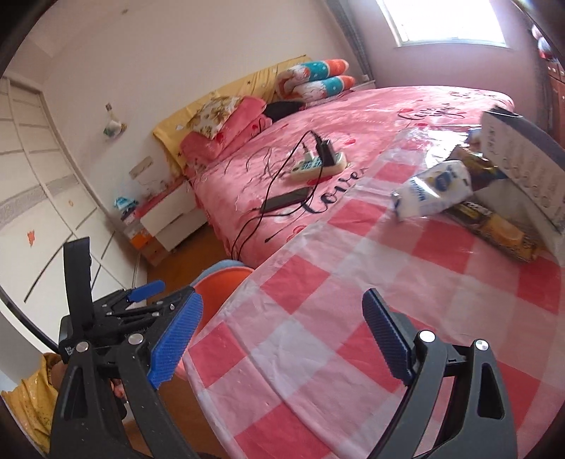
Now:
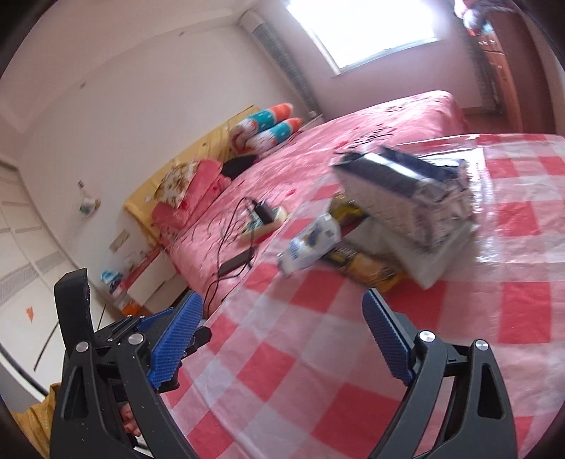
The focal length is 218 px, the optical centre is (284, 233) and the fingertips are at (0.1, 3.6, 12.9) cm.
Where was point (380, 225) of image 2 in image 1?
[517, 190]
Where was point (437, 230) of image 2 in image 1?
out of view
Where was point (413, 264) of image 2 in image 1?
[550, 239]
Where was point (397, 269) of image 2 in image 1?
[535, 241]
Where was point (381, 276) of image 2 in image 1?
[523, 244]
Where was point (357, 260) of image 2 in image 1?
[494, 220]
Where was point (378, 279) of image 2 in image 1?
[520, 245]
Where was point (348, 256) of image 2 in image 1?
[484, 213]
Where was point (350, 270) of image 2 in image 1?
[485, 229]
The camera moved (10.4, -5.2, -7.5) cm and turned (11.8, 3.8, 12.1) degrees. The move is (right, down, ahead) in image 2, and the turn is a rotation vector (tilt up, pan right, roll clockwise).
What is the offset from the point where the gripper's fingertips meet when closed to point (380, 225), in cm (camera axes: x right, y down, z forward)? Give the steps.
Match in image 1: (517, 190)
Lens distortion: too large to triangulate
Estimated depth ≈ 21.0 cm
Right of the camera ≈ 9.9 cm
Down from the camera ≈ -0.8 cm
From the fingertips = (right, down, depth) - fingertips = (9.9, -0.8, 21.0) - (0.1, 3.6, 12.9) = (9.8, -4.4, 8.1) cm
Would closing now pinch that exact spot? no
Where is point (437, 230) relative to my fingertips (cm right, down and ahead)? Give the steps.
Match in image 1: out of view, so can't triangulate
Estimated depth ≈ 14.4 cm
Right of the camera ≈ 12.3 cm
Down from the camera ≈ -0.3 cm
From the fingertips = (right, down, depth) - fingertips = (12.3, -0.3, 14.4) - (0.1, 3.6, 12.9) = (12.2, -3.9, 1.5) cm
Would closing now pinch that exact spot? no
